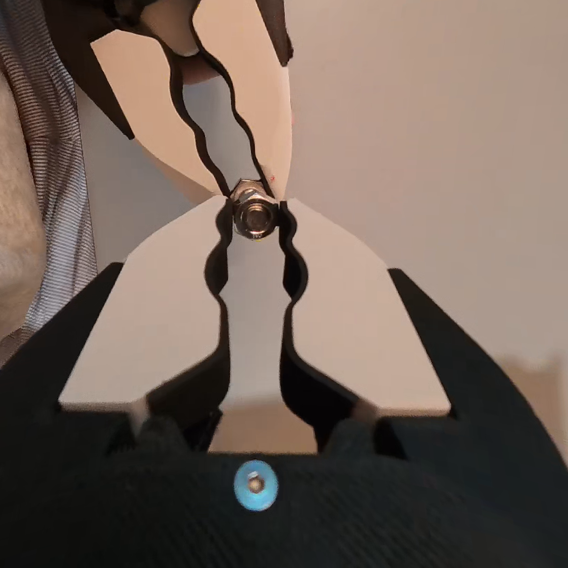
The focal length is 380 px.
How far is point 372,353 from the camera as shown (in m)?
0.078

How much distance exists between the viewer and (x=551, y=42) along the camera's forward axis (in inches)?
10.94

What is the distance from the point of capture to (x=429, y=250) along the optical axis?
302mm

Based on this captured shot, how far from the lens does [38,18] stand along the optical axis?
0.795ft

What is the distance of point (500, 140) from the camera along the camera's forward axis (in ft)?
0.951

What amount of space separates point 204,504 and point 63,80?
324 millimetres

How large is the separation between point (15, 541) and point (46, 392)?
23 mm

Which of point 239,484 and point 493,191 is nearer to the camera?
point 239,484

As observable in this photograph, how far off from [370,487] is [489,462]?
21 mm

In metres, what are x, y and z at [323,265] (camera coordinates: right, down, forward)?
(0.010, -0.006, 0.098)

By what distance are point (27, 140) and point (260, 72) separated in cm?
22.2

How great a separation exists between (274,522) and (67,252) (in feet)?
1.018

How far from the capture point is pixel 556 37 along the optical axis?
0.910 feet

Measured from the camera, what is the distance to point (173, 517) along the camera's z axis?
0.052 meters

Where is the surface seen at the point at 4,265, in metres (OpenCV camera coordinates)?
(-0.163, -0.012, 0.211)

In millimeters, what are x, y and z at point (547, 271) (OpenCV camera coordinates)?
(209, -15, 321)

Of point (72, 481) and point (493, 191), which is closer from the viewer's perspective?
point (72, 481)

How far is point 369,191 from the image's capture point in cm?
28.4

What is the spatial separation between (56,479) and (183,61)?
0.188 meters

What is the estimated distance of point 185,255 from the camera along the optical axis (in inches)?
3.81
